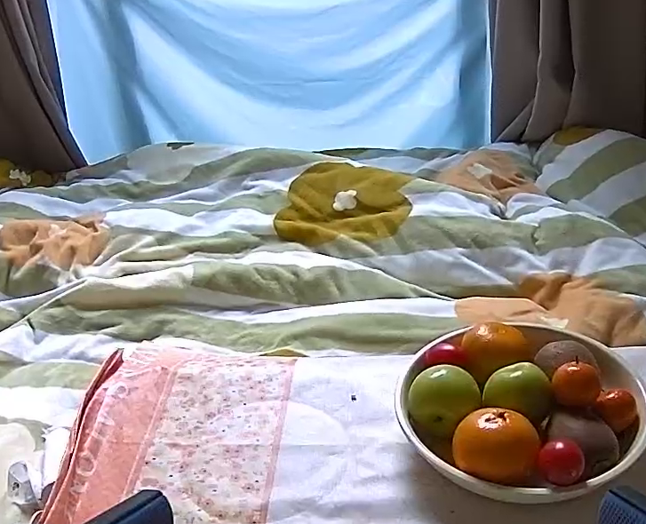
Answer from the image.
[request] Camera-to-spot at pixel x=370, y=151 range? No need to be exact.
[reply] Looking through the camera, the spot at pixel x=370, y=151 is about 157 centimetres away.
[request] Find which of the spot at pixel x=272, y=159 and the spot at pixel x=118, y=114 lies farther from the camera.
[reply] Given the spot at pixel x=272, y=159 and the spot at pixel x=118, y=114, the farther one from the lens is the spot at pixel x=118, y=114.
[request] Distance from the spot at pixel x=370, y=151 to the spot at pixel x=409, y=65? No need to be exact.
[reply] Straight-line distance, the spot at pixel x=409, y=65 to the spot at pixel x=370, y=151: 30 centimetres.
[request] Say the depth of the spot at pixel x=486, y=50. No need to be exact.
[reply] The scene depth at the spot at pixel x=486, y=50 is 163 centimetres.
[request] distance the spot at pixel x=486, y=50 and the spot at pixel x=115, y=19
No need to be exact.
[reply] The distance from the spot at pixel x=486, y=50 to the spot at pixel x=115, y=19 is 99 centimetres.
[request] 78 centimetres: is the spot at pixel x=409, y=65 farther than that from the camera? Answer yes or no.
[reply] yes
